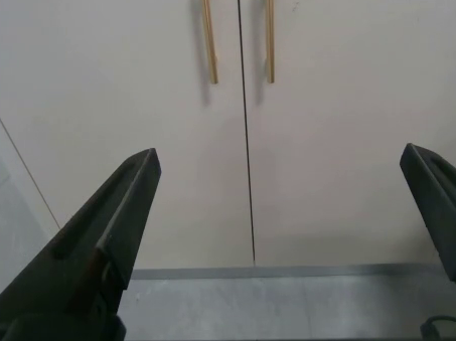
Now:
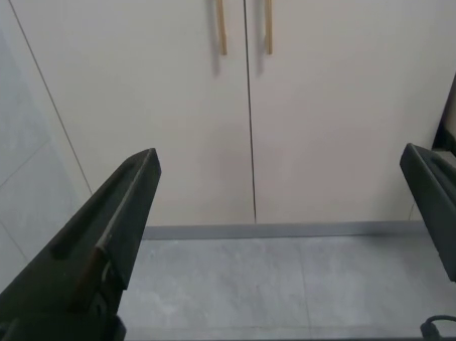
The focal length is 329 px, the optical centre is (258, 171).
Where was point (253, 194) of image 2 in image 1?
[251, 235]
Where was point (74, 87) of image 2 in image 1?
[34, 119]
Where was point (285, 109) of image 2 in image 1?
[289, 143]
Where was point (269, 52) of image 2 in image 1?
[270, 80]
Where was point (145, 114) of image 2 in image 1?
[121, 149]
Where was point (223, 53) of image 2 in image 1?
[214, 81]
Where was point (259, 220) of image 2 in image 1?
[258, 263]
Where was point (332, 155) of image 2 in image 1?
[345, 194]
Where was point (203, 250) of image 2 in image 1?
[195, 293]
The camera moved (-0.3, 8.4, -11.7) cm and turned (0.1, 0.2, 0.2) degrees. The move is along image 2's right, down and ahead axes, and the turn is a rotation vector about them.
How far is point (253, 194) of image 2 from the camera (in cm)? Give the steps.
In image 1: (251, 235)
Lens distortion: small
Corrected for the turn = (251, 235) rotated by (-0.1, -0.2, -0.2) degrees = (250, 236)
Shift in y = 236 - 194 = 42 px
Pixels from centre = 236 - 171 = 65 px
Depth = (focal length · move down - pixels from centre · move ahead) / shift = (329 · 8.4 - 65 · (-11.7)) / 42 = (2763.6 - (-760.5)) / 42 = 3524.1 / 42 = 83.9 cm
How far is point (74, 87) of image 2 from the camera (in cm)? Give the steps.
In image 1: (34, 119)
Lens distortion: small
Corrected for the turn = (34, 119) rotated by (-0.1, -0.2, -0.2) degrees = (32, 120)
Shift in x = 32 - 74 = -42 px
Pixels from centre = 32 - 258 = -226 px
Depth = (focal length · move right - pixels from centre · move ahead) / shift = (329 · (-0.3) - (-226) · (-11.7)) / (-42) = (-98.7 - 2644.2) / (-42) = -2742.9 / (-42) = 65.3 cm
